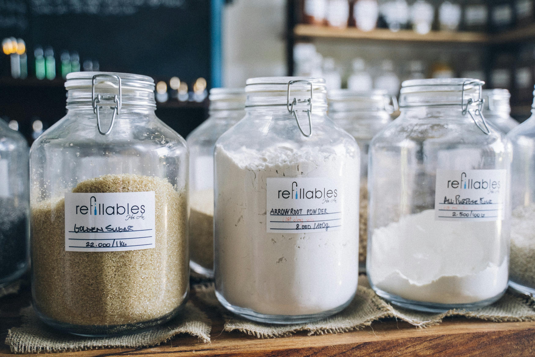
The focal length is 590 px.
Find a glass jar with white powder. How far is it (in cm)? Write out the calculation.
Position in the image: (286, 205)
Opposite edges: (286, 77), (286, 321)
Apparent size = 321 - 77 = 244 px
Physical size ≈ 27.2 cm
Depth = focal length * physical size / apparent size = 590 * 27.2 / 244 = 65.8 cm
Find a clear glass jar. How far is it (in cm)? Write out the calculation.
Position in the image: (109, 211)
Opposite edges: (107, 333), (111, 74)
Apparent size = sqrt((111 - 107)^2 + (333 - 74)^2) = 259 px
Physical size ≈ 27.7 cm
Depth = focal length * physical size / apparent size = 590 * 27.7 / 259 = 63.1 cm
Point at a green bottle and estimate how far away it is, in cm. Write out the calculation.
Position in the image: (50, 63)
Opposite edges: (48, 47), (51, 79)
Apparent size = sqrt((51 - 48)^2 + (79 - 47)^2) = 32 px
Physical size ≈ 12.4 cm
Depth = focal length * physical size / apparent size = 590 * 12.4 / 32 = 228.6 cm
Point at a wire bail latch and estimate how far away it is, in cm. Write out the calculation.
Position in the image: (107, 98)
Opposite edges: (105, 134), (107, 74)
Apparent size = sqrt((107 - 105)^2 + (134 - 74)^2) = 60 px
Physical size ≈ 6.6 cm
Depth = focal length * physical size / apparent size = 590 * 6.6 / 60 = 64.9 cm
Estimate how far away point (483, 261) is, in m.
0.702
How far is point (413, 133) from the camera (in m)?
0.733
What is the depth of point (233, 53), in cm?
260.6
